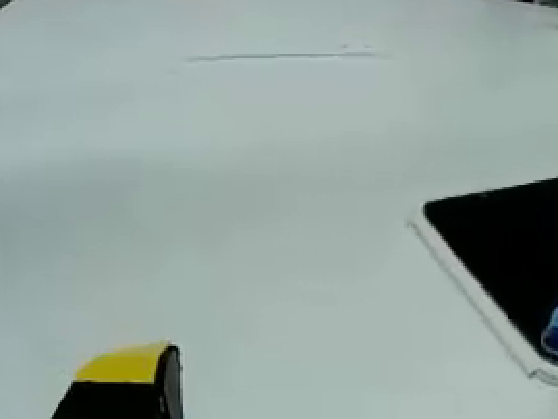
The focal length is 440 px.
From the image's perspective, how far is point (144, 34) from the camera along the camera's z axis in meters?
0.68

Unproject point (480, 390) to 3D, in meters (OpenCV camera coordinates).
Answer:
(0.098, 0.098, 0.200)

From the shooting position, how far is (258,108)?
461mm

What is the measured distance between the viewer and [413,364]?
21.8 cm

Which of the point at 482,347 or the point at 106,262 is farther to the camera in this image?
the point at 106,262

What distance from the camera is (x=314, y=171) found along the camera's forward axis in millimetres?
368

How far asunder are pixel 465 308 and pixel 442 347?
3.5cm

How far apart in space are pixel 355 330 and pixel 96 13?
0.88 m

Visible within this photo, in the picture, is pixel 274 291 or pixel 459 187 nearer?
pixel 274 291

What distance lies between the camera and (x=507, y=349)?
21.8 centimetres

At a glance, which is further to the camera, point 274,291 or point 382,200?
point 382,200

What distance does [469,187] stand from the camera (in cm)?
34.9

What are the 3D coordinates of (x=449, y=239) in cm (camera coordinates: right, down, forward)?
(11.7, 2.2, 29.0)

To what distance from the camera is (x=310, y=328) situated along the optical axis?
241 mm

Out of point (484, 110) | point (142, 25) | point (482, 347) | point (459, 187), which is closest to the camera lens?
point (482, 347)

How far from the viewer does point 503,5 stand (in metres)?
1.21

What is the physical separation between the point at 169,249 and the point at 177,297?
0.04 m

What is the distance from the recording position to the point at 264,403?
20.5 cm

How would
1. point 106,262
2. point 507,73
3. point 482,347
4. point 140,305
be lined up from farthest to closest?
point 507,73 > point 106,262 > point 140,305 > point 482,347

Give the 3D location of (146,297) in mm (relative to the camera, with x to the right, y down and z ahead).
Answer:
(-84, 53, 258)

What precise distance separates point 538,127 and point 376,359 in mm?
391

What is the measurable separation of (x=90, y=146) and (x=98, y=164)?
0.04 m

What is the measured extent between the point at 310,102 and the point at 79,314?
33.2 cm
